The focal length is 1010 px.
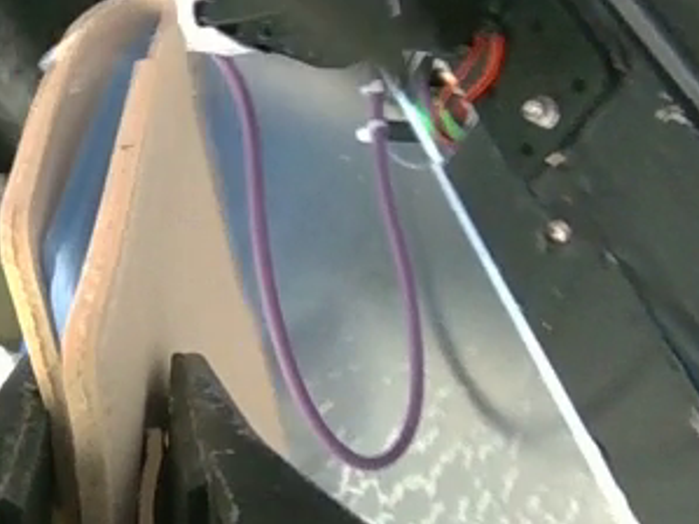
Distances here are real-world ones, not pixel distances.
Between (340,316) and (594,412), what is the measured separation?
8.09 inches

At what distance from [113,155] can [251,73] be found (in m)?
0.629

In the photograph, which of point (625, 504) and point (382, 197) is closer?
point (625, 504)

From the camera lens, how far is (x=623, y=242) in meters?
0.458

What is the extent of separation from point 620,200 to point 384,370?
19.3 centimetres

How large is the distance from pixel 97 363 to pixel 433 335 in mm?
458

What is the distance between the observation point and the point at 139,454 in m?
0.122

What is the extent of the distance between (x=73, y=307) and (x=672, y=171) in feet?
1.190

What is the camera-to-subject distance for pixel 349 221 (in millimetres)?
632

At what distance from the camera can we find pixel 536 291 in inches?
19.53

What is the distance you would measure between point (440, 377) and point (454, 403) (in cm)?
1.7

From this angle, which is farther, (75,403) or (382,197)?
(382,197)

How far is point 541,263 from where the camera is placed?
0.494m

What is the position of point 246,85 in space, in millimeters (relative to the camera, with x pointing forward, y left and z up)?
(742, 77, 130)

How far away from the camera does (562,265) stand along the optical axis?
1.585 feet

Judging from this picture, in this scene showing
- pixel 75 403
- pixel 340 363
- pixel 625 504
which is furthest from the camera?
pixel 340 363

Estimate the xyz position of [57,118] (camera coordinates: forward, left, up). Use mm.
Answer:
(124, 37, 18)

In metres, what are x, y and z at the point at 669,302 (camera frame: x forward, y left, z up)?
(0.441, -0.123, -0.016)

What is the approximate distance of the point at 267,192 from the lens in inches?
28.21

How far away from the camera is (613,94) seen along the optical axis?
46.1cm

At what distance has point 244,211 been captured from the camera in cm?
74.7

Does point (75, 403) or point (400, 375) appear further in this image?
point (400, 375)

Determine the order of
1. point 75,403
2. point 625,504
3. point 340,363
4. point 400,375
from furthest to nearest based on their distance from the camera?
point 340,363 > point 400,375 > point 625,504 > point 75,403
